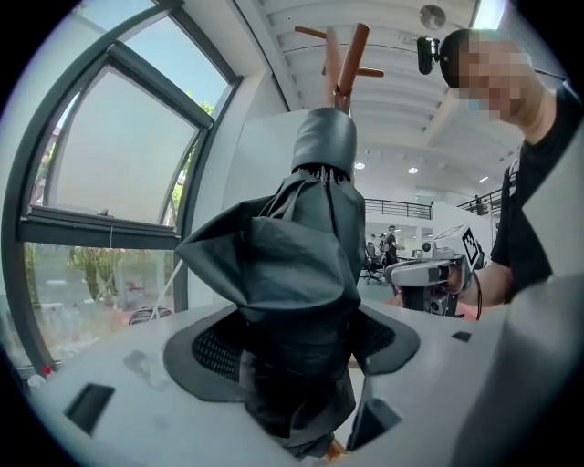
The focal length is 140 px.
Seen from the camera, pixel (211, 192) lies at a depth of 2.3 feet.
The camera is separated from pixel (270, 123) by 2.2 feet.
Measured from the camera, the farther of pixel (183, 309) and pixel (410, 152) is pixel (410, 152).
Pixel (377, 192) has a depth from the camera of 19.2 feet.
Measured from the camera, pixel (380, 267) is 11.6 feet away.
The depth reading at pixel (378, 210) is 20.9 feet.
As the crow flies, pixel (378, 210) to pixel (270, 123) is 23.8 feet.
